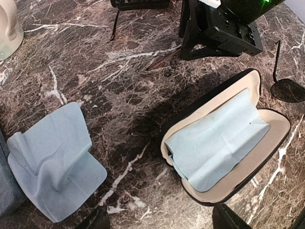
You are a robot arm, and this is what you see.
To be level with the open black case @ x=273, y=152, the gripper must still advance 0.07 m.
With respect to the fingers, the loose blue cloth @ x=56, y=167 is located on the left.
Only counting the approach direction, the loose blue cloth @ x=56, y=167 is forward of the fingertip plane by 0.07 m.
With respect to the gripper tips, the lateral displacement of the open black case @ x=273, y=152 is 0.12 m to the right.
